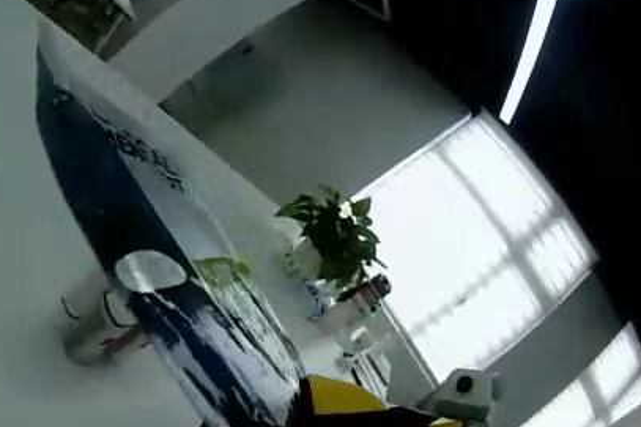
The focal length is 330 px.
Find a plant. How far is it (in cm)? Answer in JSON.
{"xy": [334, 222], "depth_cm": 112.1}
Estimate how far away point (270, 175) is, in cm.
285.4
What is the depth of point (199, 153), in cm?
106.5
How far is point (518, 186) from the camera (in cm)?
230.0
